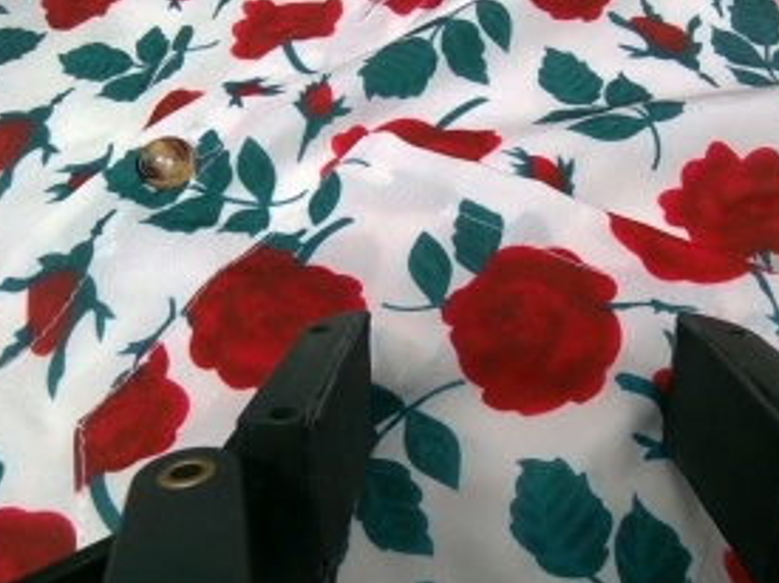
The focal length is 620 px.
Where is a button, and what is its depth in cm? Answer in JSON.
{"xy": [165, 159], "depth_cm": 13.5}
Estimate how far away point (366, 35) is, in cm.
16.4
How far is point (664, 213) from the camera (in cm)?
13.3
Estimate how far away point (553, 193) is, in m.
0.135
